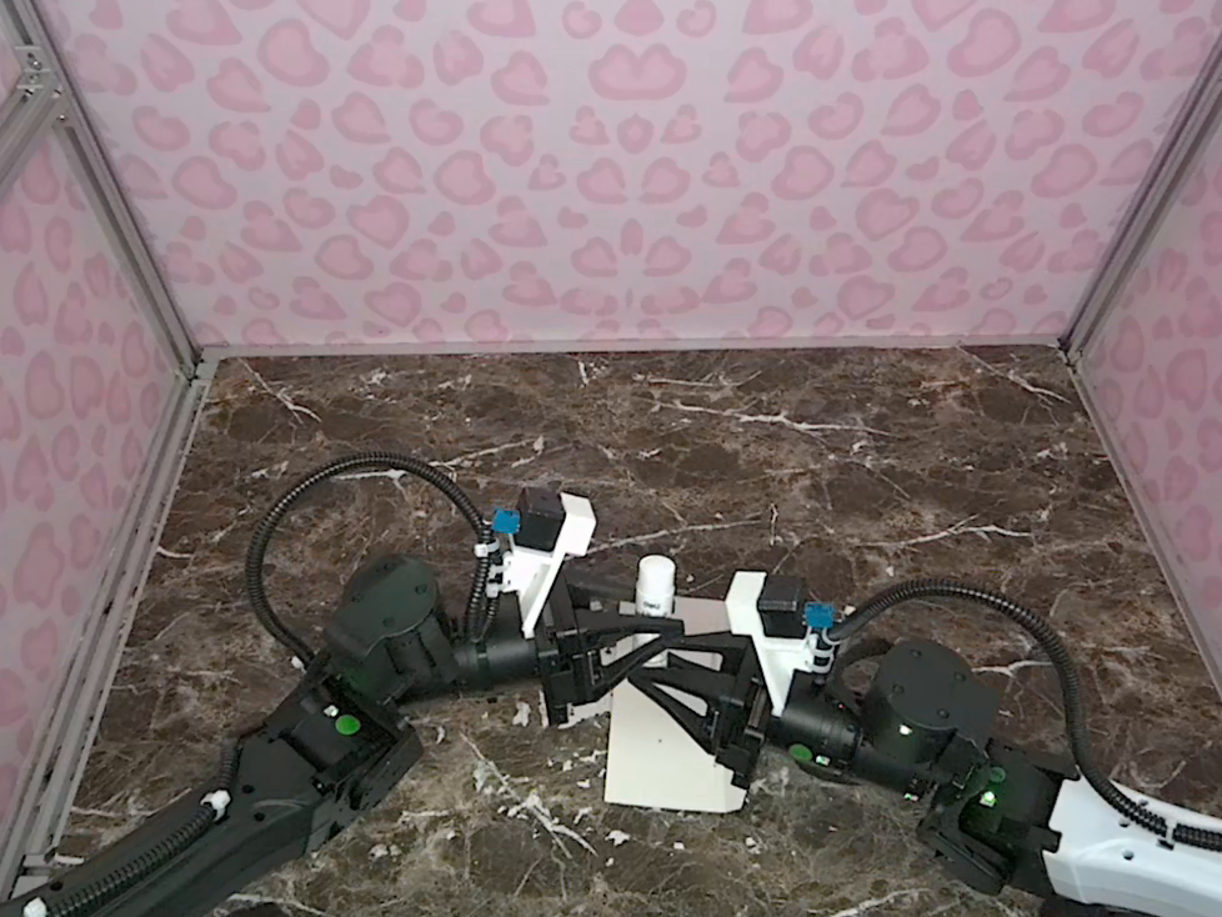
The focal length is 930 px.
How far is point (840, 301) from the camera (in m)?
1.23
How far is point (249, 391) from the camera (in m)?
1.20
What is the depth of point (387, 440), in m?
1.14
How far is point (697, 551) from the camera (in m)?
1.03
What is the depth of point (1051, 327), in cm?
125.4
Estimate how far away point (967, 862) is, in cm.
56.6
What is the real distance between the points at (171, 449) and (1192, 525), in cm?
121.4
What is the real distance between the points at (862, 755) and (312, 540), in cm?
66.3
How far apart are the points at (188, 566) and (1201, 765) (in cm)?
104.2
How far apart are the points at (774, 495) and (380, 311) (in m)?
0.56
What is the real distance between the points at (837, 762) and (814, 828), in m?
0.28
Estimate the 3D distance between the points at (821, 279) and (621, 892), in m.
0.76
